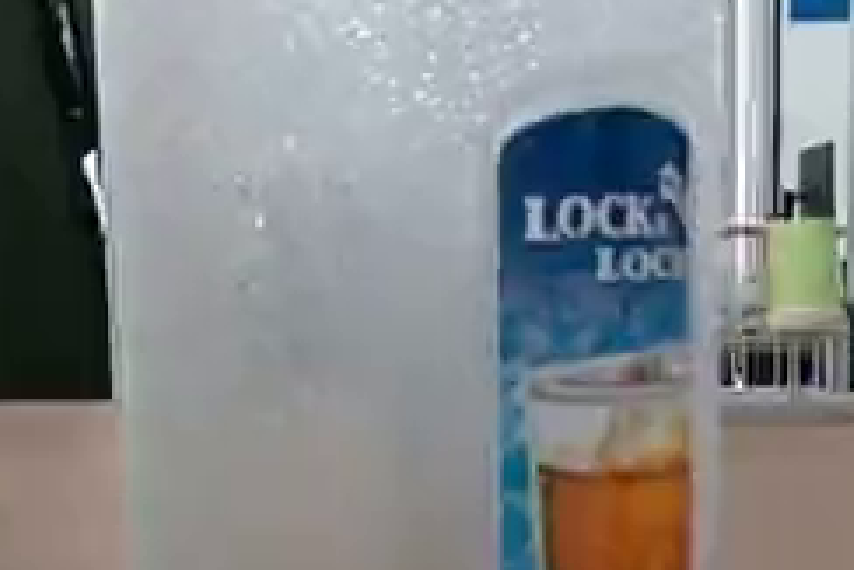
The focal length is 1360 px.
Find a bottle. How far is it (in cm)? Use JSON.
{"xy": [421, 442], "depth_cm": 16.9}
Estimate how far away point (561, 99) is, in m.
0.167
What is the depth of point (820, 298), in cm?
121.8
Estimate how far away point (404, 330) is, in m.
0.167
